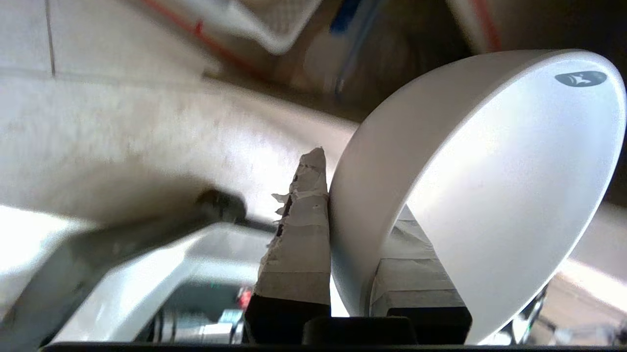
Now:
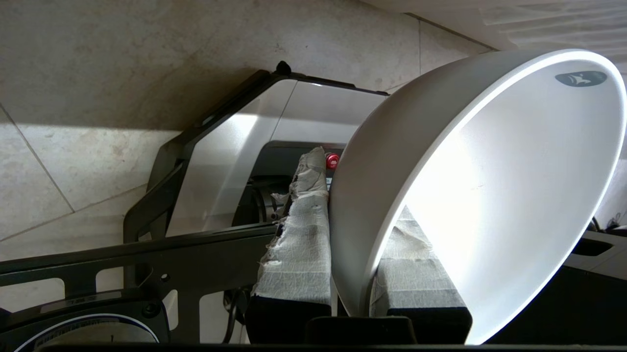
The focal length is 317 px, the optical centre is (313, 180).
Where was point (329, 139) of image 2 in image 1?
[249, 277]
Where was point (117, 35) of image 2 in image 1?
[62, 122]
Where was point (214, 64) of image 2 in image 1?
[157, 165]
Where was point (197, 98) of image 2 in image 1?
[127, 192]
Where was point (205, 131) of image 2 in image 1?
[124, 259]
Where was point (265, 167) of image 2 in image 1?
[176, 301]
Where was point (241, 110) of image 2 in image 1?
[168, 245]
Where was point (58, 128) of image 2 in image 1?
out of view
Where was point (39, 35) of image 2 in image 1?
out of view
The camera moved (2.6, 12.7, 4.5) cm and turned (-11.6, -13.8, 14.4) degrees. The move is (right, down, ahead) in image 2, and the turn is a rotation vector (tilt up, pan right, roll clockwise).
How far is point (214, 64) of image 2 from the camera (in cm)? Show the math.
In image 1: (157, 165)
Lens distortion: small
Corrected for the turn = (157, 165) rotated by (11.6, 13.8, -14.4) degrees = (234, 132)
Disparity in y = 132 - 64 = 68 px
Pixels from centre = 132 - 180 = -48 px
Depth = (focal length * move down - pixels from centre * move ahead) / disparity = (317 * 12.7 - (-48) * 4.5) / 68 = (4025.9 - (-216)) / 68 = 4241.9 / 68 = 62.4 cm
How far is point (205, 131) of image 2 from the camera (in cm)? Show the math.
In image 1: (124, 259)
Lens distortion: small
Corrected for the turn = (124, 259) rotated by (11.6, 13.8, -14.4) degrees = (234, 219)
Disparity in y = 219 - 131 = 88 px
Pixels from centre = 219 - 180 = 39 px
Depth = (focal length * move down - pixels from centre * move ahead) / disparity = (317 * 12.7 - 39 * 4.5) / 88 = (4025.9 - 175.5) / 88 = 3850.4 / 88 = 43.8 cm
